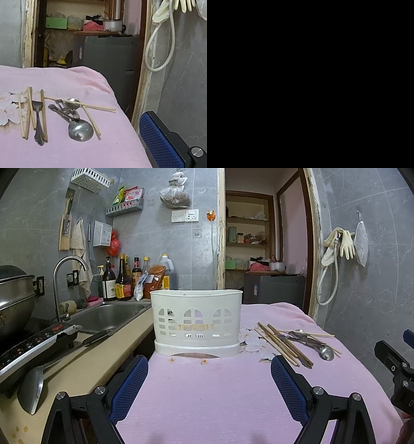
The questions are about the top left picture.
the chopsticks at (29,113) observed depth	35.3cm
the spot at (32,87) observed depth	49.3cm
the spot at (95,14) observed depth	222.6cm
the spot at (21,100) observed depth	40.4cm
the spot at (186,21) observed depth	88.2cm
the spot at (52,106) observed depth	40.3cm
